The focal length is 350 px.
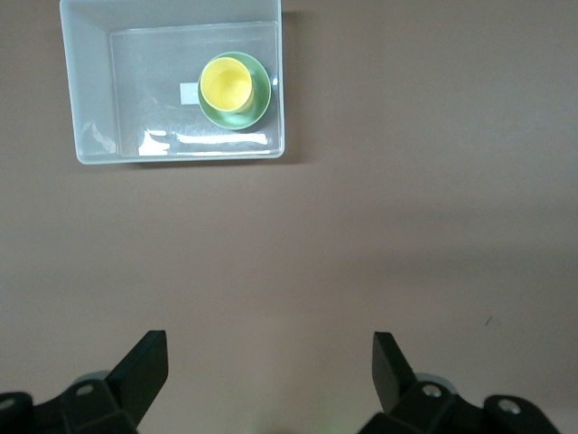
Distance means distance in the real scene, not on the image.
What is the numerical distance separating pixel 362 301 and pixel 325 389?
189 mm

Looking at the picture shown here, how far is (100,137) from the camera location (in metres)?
0.583

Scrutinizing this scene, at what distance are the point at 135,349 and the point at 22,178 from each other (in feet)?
2.257

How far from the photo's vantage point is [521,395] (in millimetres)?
648

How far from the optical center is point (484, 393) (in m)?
0.652

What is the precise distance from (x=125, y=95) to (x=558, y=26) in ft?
2.381

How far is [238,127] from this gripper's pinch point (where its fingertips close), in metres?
0.459

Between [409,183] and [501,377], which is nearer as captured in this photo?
[409,183]

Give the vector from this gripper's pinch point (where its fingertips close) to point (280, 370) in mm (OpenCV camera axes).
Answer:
(-12, 223, 504)

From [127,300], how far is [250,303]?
0.237 m

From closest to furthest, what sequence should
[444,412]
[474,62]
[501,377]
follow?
[444,412], [474,62], [501,377]

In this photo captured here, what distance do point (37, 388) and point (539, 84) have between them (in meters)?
1.090

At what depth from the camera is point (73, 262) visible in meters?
0.661

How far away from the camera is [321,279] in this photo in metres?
0.638

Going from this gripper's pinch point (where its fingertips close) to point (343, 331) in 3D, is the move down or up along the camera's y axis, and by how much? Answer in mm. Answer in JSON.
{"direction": "down", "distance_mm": 143}

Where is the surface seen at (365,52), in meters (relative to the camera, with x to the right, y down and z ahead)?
(0.122, -0.279, 0.579)

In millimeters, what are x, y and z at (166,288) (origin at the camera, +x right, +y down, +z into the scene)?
(-236, 128, 657)

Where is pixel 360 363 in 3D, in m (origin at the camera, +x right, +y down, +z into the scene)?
(0.130, 0.267, 0.657)

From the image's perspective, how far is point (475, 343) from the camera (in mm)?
639

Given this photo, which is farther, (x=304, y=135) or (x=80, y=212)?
(x=80, y=212)

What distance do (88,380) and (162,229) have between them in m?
0.560

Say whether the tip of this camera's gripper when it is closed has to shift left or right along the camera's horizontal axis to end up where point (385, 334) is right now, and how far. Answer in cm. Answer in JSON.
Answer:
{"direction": "right", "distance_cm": 4.9}

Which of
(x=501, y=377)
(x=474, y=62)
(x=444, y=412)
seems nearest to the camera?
(x=444, y=412)

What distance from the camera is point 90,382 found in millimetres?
107

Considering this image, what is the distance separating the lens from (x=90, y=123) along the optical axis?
0.558m

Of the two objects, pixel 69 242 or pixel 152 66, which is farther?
pixel 69 242

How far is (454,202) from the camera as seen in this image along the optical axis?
605 millimetres
